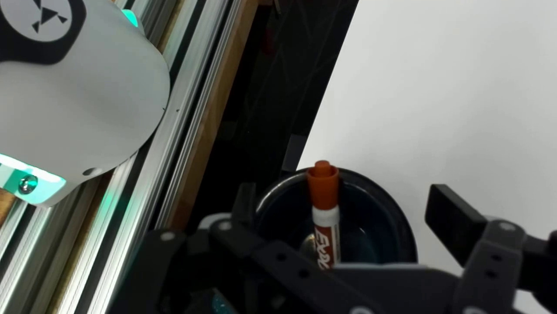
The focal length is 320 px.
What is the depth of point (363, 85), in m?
0.325
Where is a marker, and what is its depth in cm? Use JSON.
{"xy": [322, 175], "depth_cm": 18.5}
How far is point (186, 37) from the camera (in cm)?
29.0
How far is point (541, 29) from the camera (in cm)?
31.6
